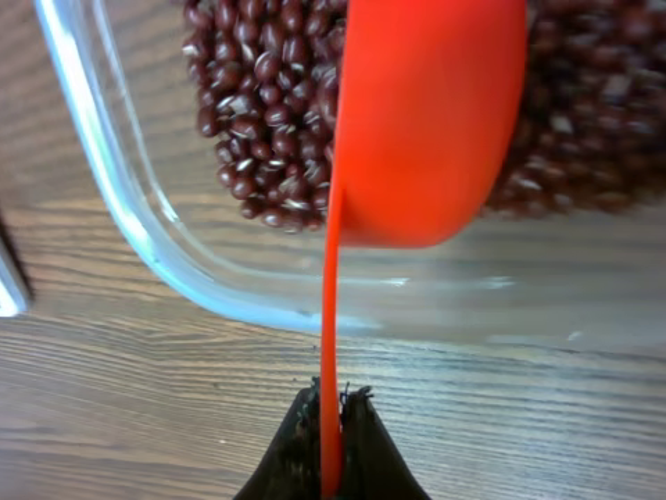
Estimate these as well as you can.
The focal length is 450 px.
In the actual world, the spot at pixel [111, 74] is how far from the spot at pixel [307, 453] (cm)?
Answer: 18.8 cm
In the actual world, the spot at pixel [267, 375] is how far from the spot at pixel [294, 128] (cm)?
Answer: 13.8 cm
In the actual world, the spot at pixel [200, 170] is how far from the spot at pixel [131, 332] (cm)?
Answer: 11.3 cm
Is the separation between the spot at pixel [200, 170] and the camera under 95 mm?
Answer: No
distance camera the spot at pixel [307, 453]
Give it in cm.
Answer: 6.7 cm
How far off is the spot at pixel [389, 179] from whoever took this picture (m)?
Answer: 0.082 m
